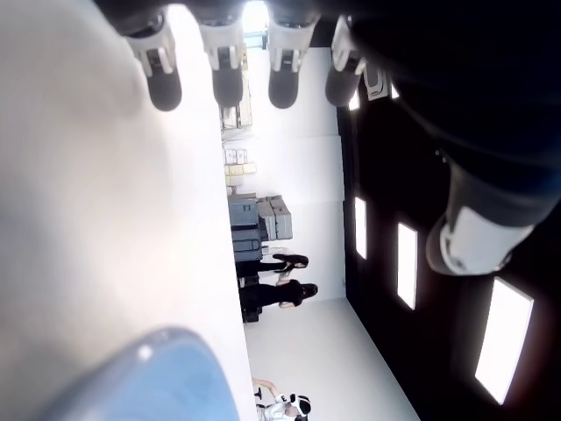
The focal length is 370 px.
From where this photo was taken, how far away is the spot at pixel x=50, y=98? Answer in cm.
Approx. 7 cm
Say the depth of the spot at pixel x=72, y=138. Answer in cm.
Approx. 8 cm
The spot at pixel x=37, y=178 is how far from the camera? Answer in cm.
Approx. 7 cm
